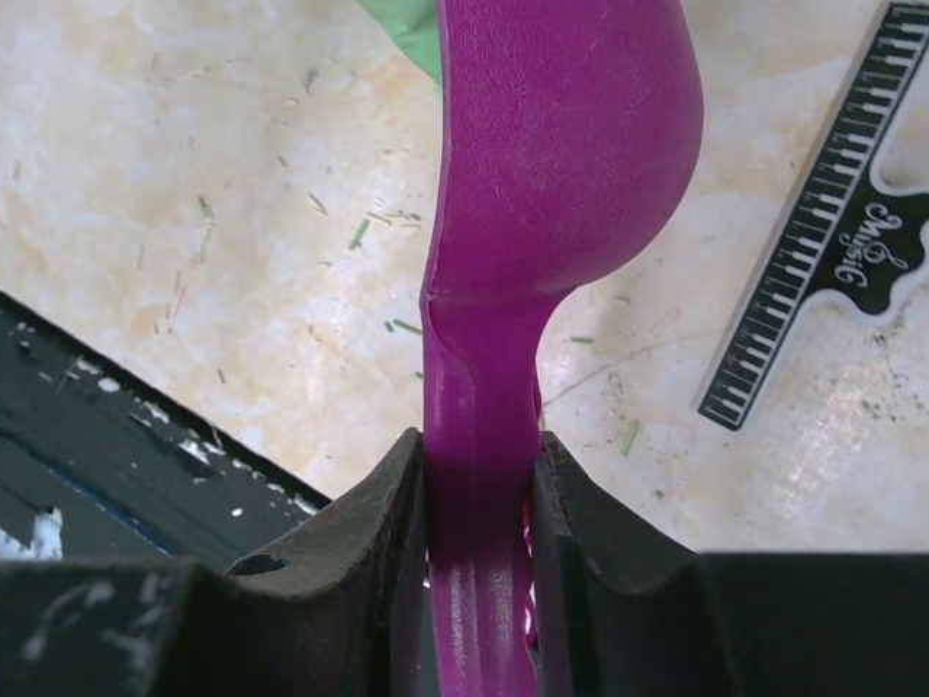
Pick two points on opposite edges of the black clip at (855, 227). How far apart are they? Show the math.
True size: about 4.4 cm
Edge pixels: (794, 198), (925, 261)
Size in pixels = sqrt((925 - 794)^2 + (261 - 198)^2) = 145 px
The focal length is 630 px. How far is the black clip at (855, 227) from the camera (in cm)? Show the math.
Depth = focal length * true size / size in pixels = 630 * 4.4 / 145 = 19.1 cm
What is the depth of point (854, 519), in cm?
22.1
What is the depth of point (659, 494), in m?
0.240
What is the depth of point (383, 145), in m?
0.258
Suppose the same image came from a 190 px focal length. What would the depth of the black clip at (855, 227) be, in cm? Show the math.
Depth = focal length * true size / size in pixels = 190 * 4.4 / 145 = 5.8 cm
